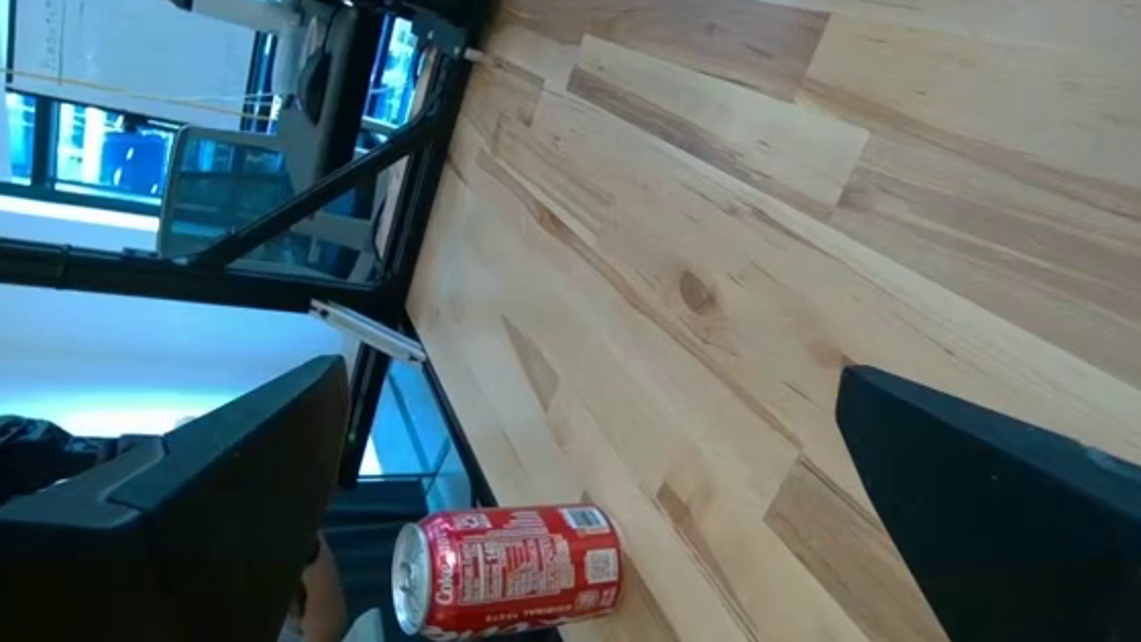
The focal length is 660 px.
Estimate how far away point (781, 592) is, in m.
0.294
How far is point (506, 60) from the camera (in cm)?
63.4
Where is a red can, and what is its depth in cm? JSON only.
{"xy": [504, 571], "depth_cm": 34.7}
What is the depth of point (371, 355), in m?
0.841
